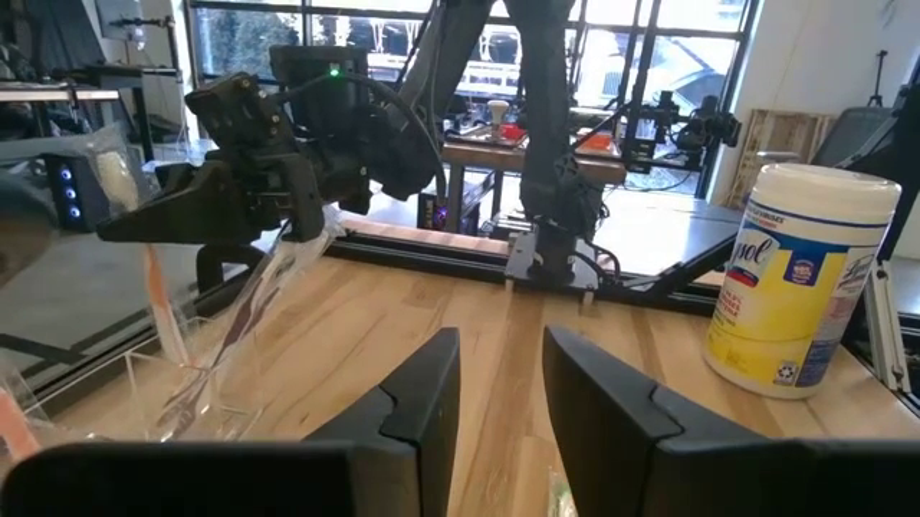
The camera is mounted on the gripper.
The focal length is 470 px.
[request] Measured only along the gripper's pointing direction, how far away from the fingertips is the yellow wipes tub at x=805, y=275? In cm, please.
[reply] 27.5 cm
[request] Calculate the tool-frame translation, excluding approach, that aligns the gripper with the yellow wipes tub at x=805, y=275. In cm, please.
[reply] right 28.5 cm and down 9.0 cm
